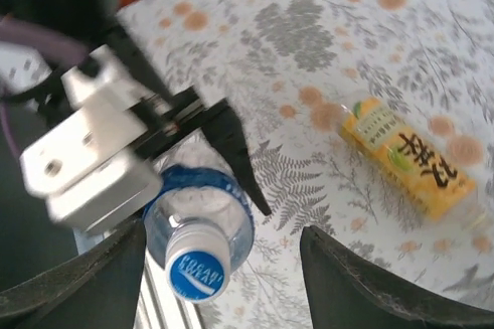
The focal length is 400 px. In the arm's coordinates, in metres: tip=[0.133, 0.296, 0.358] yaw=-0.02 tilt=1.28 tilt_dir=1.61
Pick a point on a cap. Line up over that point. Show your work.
Cap: at (197, 258)
Spot straight below the gripper: (285, 313)
Gap right in the picture ≈ -0.018 m
Gap up in the picture ≈ -0.003 m
Picture right, in the arm's axes = (cos(yaw), sin(yaw)) = (cos(-0.02), sin(-0.02)) = (1.000, -0.020)
Picture up, in the arm's axes = (-sin(yaw), cos(yaw)) = (0.020, 1.000)
Move = gap right × picture right + gap up × picture up = -0.018 × (1.000, -0.020) + (-0.003) × (0.020, 1.000) = (-0.018, -0.003) m
Goal = tip + move = (0.133, 0.296) + (-0.018, -0.003) = (0.115, 0.293) m
Distance to move = √((-0.018)² + (-0.003)²) = 0.018 m
Lined up already (within 0.02 m)? 0.018 < 0.02, so yes
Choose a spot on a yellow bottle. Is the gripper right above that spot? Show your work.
Yellow bottle: at (434, 182)
Spot straight below the gripper: (285, 313)
Gap right in the picture ≈ 0.169 m
Gap up in the picture ≈ 0.125 m
Picture right, in the arm's axes = (cos(yaw), sin(yaw)) = (cos(-0.02), sin(-0.02)) = (1.000, -0.020)
Picture up, in the arm's axes = (-sin(yaw), cos(yaw)) = (0.020, 1.000)
Move = gap right × picture right + gap up × picture up = 0.169 × (1.000, -0.020) + 0.125 × (0.020, 1.000) = (0.172, 0.122) m
Goal = tip + move = (0.133, 0.296) + (0.172, 0.122) = (0.305, 0.418) m
Distance to move = √(0.172² + 0.122²) = 0.211 m
Lined up (within 0.02 m)? 0.211 ≥ 0.02, so no
